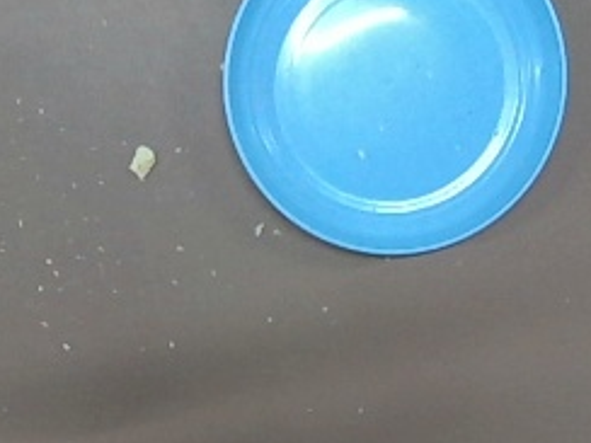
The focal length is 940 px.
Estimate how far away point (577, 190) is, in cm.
57.4
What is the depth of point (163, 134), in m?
0.56
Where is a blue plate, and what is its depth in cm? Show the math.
Position in the image: (393, 66)
Edge pixels: (224, 79), (565, 79)
Size in the image = 565 - 224 = 341 px
Actual size: about 19.9 cm
Distance from the camera = focal length * actual size / size in the image = 940 * 19.9 / 341 = 54.9 cm
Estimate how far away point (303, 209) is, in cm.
55.9
